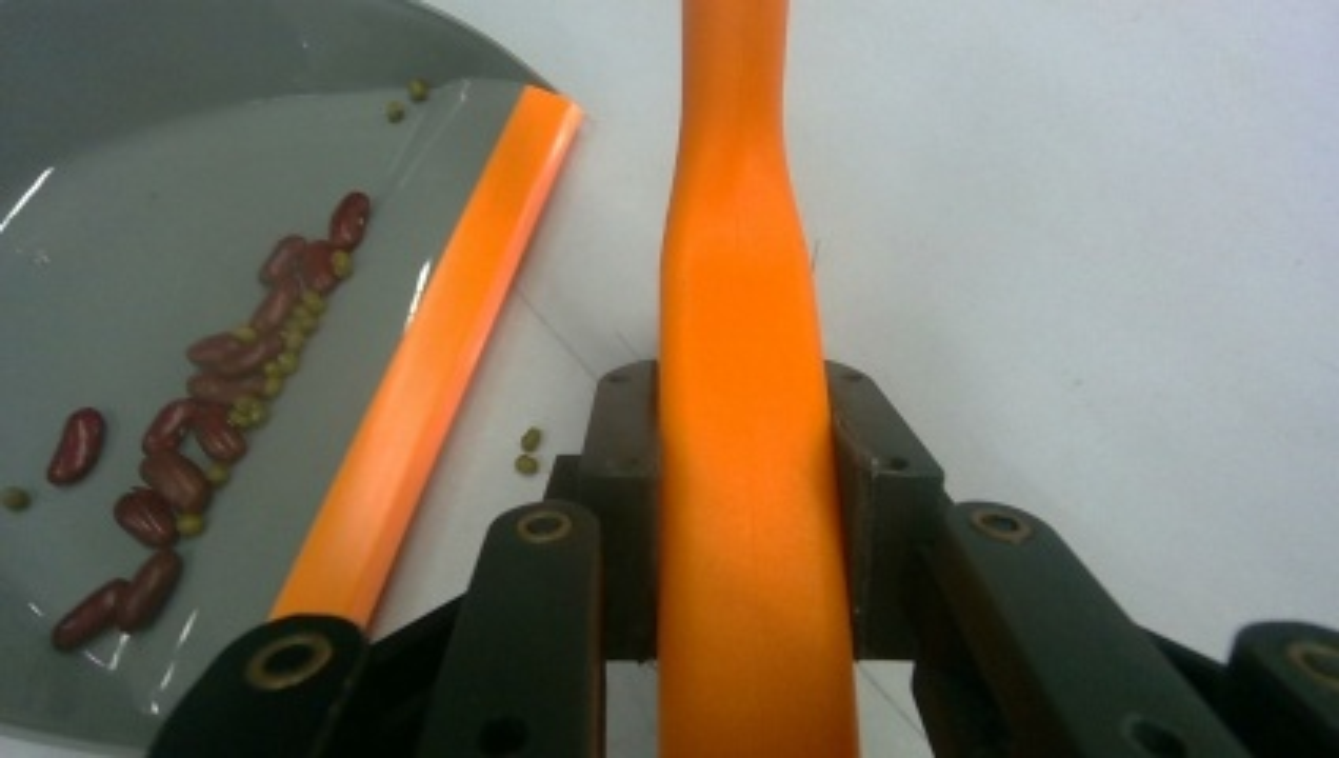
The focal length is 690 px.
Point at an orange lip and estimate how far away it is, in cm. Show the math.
Position in the image: (443, 345)
Opposite edges: (396, 348), (467, 382)
Apparent span = √((467 − 396)² + (382 − 348)²) = 79 px
Real span ≈ 1.7 cm
Depth = focal length × real span ÷ apparent span = 690 × 1.7 ÷ 79 = 14.8 cm
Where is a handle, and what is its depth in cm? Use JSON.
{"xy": [743, 317], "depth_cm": 9.7}
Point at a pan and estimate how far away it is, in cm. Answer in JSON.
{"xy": [143, 238], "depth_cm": 18.7}
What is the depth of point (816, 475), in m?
0.09
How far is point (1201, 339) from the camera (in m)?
0.17
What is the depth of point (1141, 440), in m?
0.16
